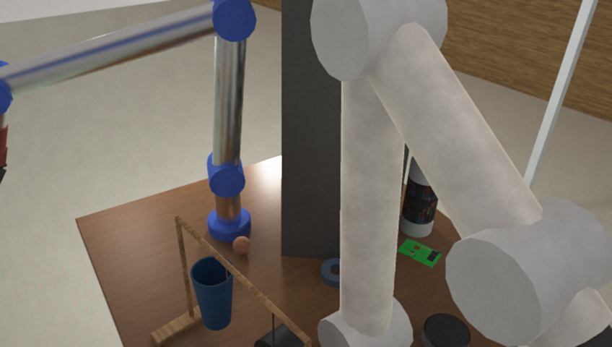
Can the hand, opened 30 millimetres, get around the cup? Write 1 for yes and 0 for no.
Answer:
0
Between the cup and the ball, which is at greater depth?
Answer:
the ball
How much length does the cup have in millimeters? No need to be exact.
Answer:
122 millimetres
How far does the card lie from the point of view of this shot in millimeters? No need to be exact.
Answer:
1155 millimetres
